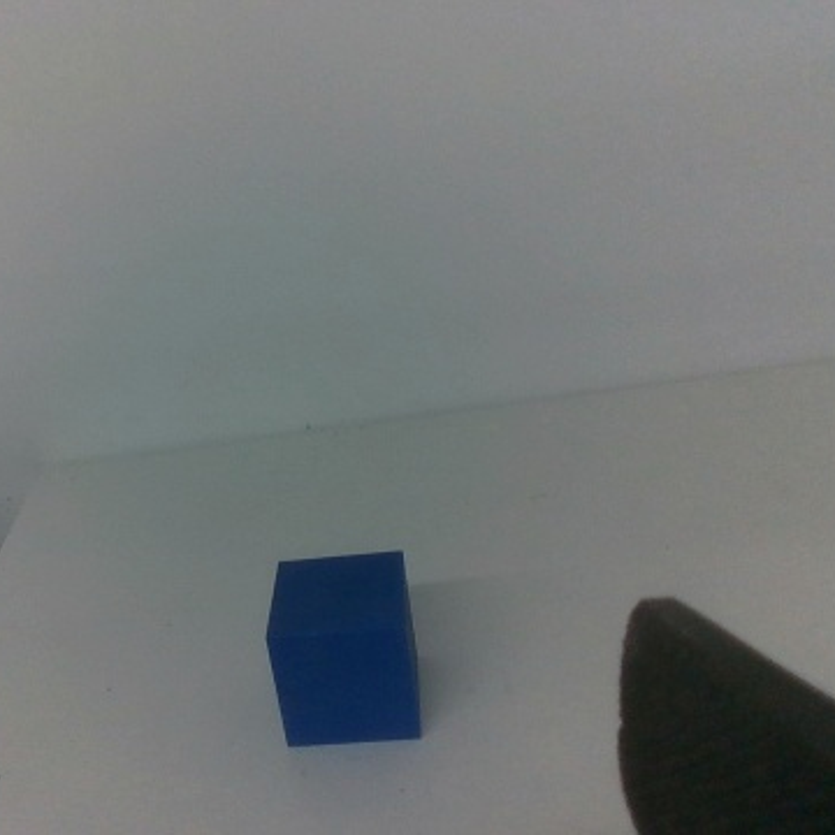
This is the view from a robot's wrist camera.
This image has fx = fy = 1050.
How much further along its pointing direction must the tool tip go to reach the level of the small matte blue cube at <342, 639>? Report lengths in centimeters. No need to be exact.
Roughly 22 centimeters

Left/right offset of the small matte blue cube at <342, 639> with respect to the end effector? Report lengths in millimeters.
Right: 23 millimeters

